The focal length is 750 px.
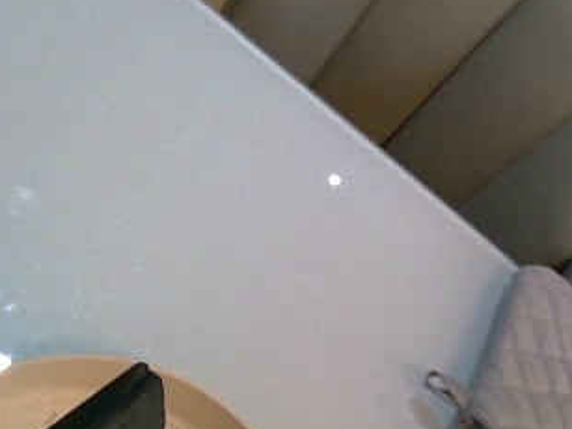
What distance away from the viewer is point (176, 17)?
66.9 centimetres

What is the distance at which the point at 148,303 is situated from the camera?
482 millimetres

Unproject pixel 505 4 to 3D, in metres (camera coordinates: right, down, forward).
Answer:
(0.254, -0.243, 0.840)

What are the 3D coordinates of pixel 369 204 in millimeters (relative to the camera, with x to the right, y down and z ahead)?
(75, -9, 657)

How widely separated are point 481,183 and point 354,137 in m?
0.265

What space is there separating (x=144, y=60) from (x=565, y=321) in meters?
0.434

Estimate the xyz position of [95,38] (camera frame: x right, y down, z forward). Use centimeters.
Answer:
(-14.3, -13.4, 60.0)

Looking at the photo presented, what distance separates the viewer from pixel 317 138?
26.44 inches

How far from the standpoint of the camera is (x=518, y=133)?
0.856 metres

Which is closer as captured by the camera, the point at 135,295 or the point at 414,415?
the point at 135,295

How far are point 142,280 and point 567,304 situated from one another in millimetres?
408

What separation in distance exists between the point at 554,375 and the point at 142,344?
0.350 m

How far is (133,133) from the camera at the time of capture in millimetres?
562

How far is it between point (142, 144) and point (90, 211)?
8.0 cm

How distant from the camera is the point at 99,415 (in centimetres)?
9.0

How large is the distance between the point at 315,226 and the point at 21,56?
24.3 cm

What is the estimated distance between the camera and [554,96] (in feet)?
2.708

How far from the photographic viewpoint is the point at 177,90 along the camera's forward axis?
0.615 meters

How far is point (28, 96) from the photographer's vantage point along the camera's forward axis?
533 millimetres
